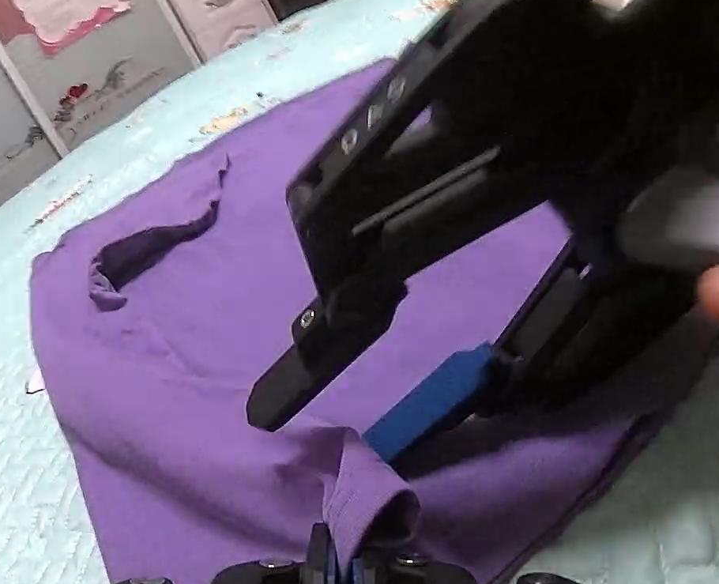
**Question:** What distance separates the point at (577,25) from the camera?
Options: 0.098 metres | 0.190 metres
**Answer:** 0.098 metres

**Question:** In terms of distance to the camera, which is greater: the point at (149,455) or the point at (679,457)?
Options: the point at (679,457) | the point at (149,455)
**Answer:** the point at (149,455)

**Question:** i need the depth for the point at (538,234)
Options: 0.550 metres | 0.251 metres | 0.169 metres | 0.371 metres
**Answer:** 0.251 metres

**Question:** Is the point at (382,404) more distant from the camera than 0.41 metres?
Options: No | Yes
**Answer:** No

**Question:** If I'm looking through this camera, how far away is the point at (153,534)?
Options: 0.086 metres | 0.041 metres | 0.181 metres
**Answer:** 0.181 metres

